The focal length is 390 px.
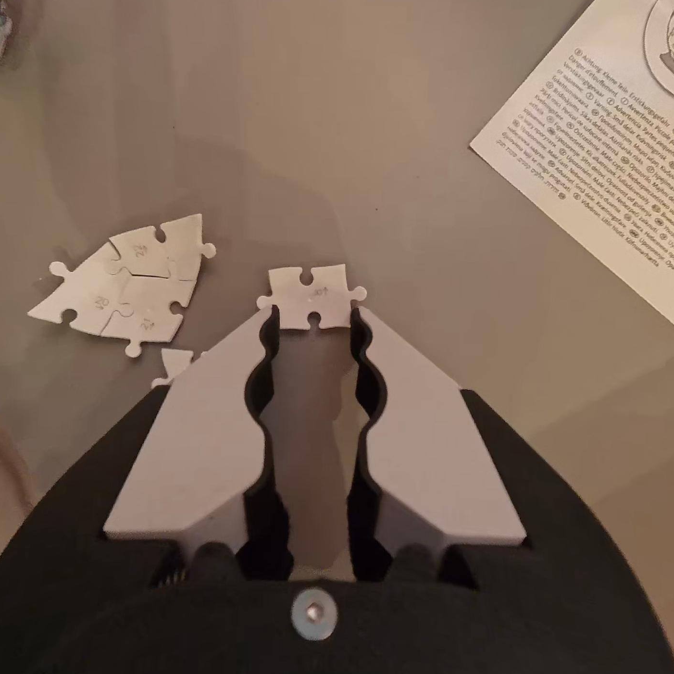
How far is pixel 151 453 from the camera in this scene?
2.88 inches

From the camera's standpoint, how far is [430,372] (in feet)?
0.333

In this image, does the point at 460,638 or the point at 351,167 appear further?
the point at 351,167

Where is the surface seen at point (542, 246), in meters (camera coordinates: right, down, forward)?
(0.082, -0.036, 0.164)

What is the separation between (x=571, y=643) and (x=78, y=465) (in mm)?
83

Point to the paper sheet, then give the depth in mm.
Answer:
(631, 136), 165 mm

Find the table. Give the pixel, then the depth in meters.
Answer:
(301, 111), 0.161 meters

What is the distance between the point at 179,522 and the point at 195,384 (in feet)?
0.119

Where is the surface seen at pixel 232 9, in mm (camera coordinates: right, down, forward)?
(-44, -134, 160)

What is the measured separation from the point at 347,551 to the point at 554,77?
8.27 inches

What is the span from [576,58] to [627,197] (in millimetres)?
59

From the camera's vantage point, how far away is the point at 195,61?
159 mm

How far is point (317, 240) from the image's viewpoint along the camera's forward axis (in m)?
0.161

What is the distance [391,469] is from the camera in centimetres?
7.4

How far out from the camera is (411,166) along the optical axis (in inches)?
6.40

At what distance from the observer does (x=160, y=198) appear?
15.8 cm

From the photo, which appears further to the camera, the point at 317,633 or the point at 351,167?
the point at 351,167

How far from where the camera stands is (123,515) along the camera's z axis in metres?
0.062
